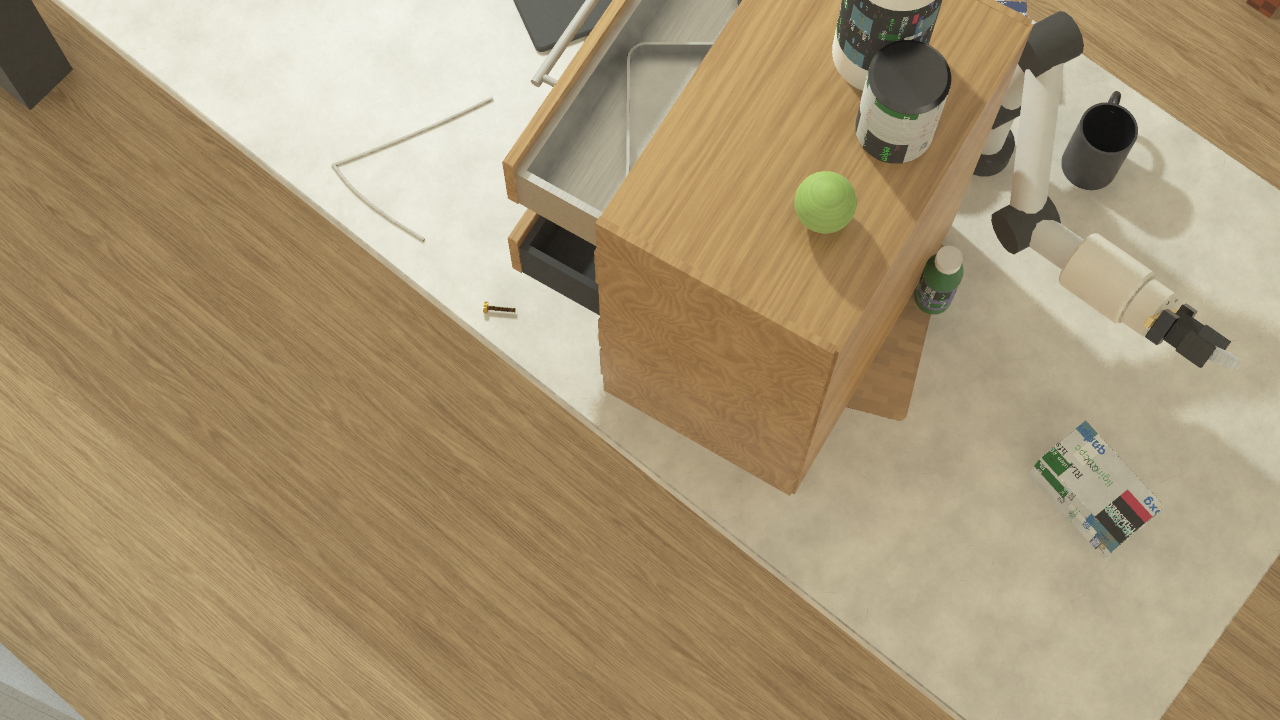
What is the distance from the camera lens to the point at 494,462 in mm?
2833

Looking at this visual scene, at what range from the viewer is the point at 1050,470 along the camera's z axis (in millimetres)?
2075

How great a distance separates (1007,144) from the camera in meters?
2.24

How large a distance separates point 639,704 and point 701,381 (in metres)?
0.91

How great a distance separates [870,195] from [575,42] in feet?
2.36

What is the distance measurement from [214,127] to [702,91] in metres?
0.81

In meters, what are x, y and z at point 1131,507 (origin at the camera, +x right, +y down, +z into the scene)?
(0.547, 0.164, 2.054)

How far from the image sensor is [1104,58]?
3064 mm

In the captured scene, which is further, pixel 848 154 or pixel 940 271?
pixel 940 271

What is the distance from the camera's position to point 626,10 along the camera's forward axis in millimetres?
1812

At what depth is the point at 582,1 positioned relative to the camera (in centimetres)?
233.2

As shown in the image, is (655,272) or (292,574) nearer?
(655,272)

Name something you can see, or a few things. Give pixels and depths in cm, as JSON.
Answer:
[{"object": "can", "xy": [902, 101], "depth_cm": 162.9}]

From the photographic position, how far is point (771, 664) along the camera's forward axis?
8.963 feet

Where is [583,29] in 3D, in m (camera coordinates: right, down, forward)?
(-0.071, -0.415, 2.319)

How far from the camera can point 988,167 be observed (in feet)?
7.34

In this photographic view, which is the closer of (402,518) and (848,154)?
(848,154)

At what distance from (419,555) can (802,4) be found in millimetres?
1283
